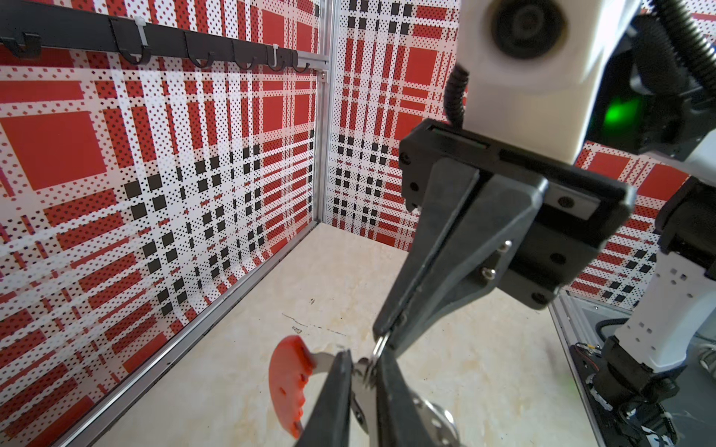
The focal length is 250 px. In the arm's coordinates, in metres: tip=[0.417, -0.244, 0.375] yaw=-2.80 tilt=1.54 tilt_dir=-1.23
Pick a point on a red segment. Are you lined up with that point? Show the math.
Red segment: at (68, 148)
Going straight down, the gripper lands at: (361, 366)
Gap right in the picture ≈ -0.327 m
Gap up in the picture ≈ 0.230 m
Picture right, in the arm's axes = (cos(yaw), sin(yaw)) = (cos(-2.80), sin(-2.80)) = (-0.942, -0.335)
Picture up, in the arm's axes = (-sin(yaw), cos(yaw)) = (0.335, -0.942)
Move = gap right · picture right + gap up · picture up = -0.327 · (-0.942, -0.335) + 0.230 · (0.335, -0.942) = (0.385, -0.107) m
Goal = tip + move = (0.417, -0.244) + (0.385, -0.107) = (0.802, -0.351) m
Length of the move = √(0.385² + (-0.107)²) = 0.400 m
Lined up (within 0.02 m)? 0.400 ≥ 0.02, so no
